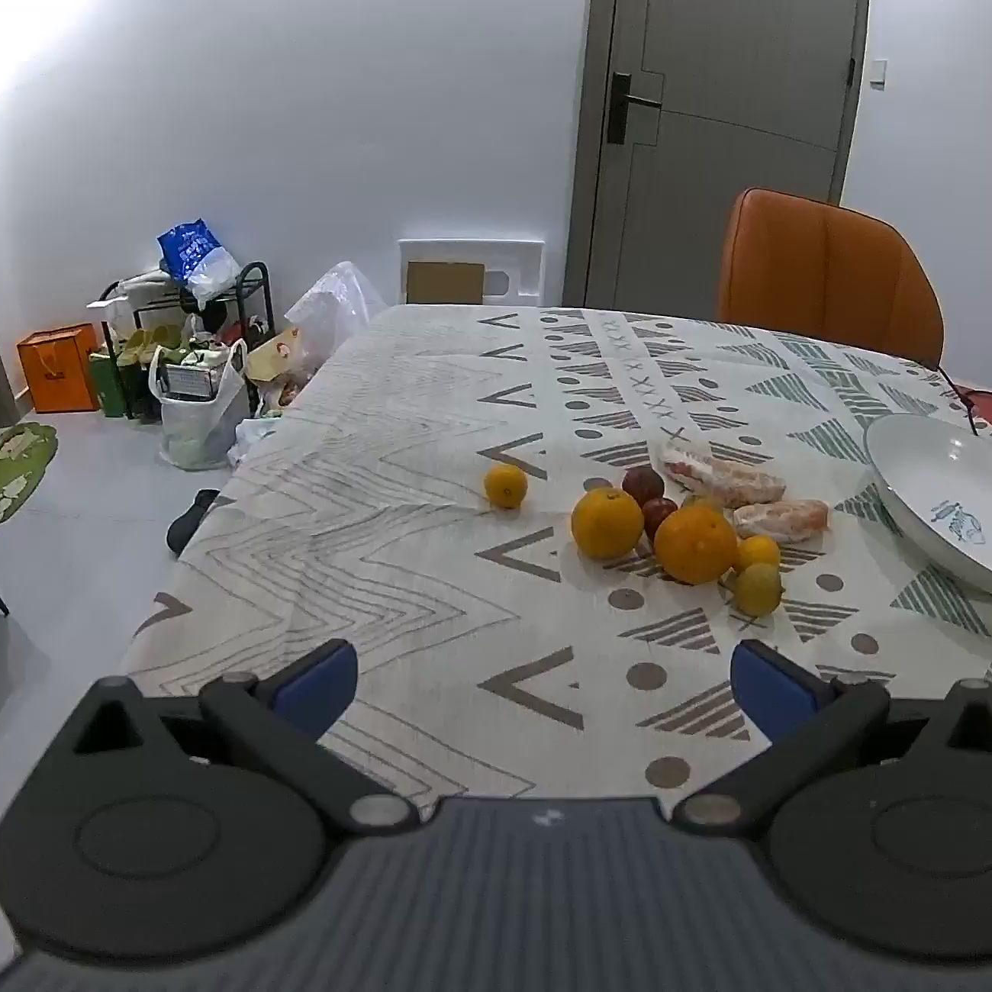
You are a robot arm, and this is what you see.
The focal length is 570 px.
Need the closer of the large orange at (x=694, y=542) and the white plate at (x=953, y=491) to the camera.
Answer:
It's the large orange.
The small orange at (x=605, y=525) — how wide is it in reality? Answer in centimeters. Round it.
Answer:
Maybe 4 cm.
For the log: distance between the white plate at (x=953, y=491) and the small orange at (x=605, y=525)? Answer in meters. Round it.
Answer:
I get 0.32 m.
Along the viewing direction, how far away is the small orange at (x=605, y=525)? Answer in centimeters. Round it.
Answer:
29 cm, roughly.
